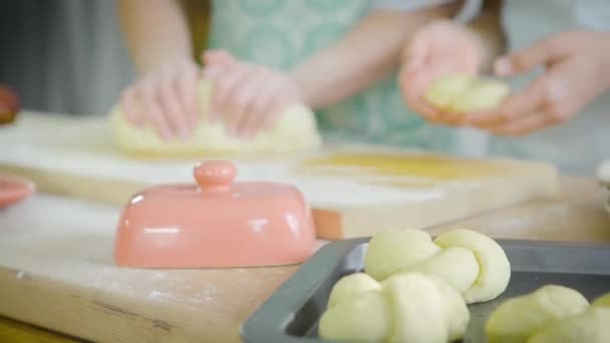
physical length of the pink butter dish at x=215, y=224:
16.0 centimeters.
